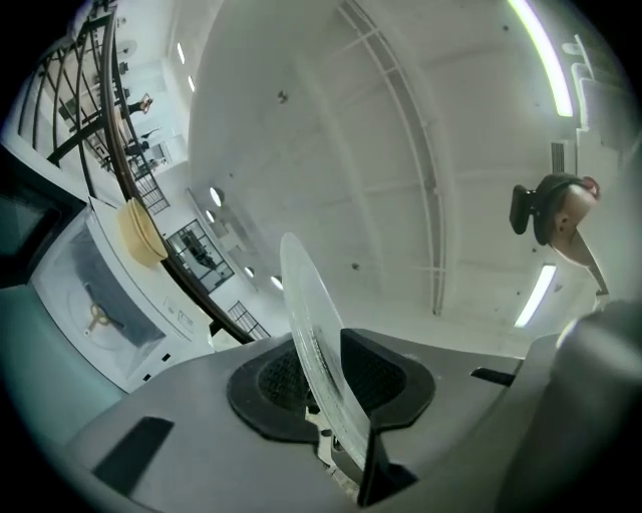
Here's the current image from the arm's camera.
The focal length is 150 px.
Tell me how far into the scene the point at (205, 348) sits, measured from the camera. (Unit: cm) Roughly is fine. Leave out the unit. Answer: 27
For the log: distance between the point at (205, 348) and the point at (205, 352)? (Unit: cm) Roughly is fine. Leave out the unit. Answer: 2
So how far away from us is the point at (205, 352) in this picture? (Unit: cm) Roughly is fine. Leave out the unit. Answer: 26
